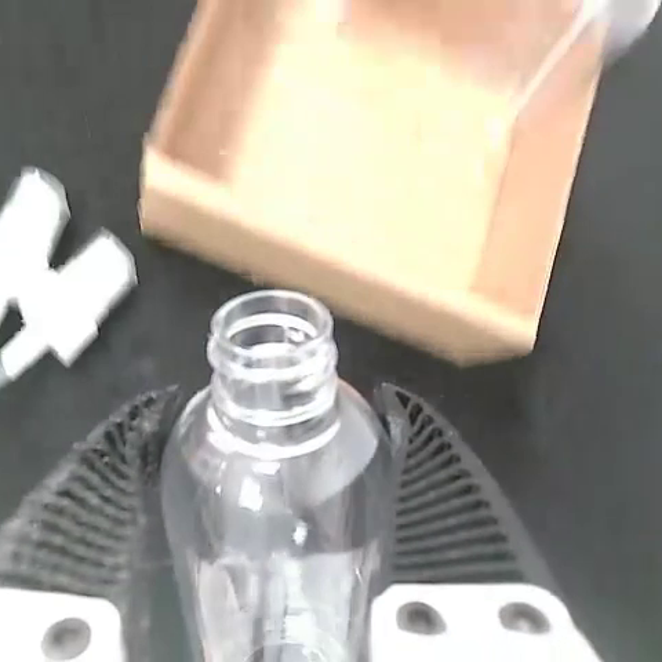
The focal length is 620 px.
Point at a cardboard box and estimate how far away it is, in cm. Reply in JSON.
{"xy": [313, 269], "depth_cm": 23.4}
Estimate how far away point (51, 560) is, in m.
0.091
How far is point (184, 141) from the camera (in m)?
0.259
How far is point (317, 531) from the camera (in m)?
0.110
